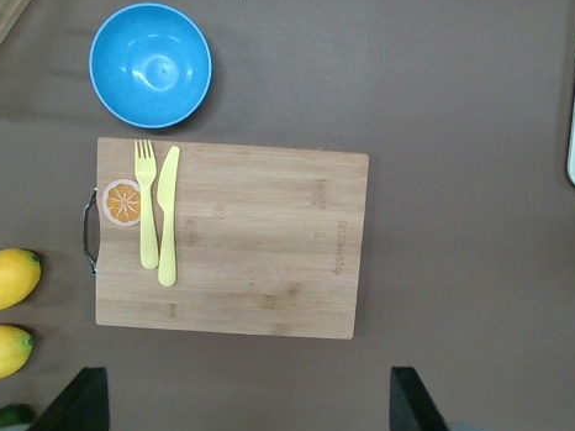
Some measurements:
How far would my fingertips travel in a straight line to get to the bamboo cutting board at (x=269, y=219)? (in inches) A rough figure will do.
17

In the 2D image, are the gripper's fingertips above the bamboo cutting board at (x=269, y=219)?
no

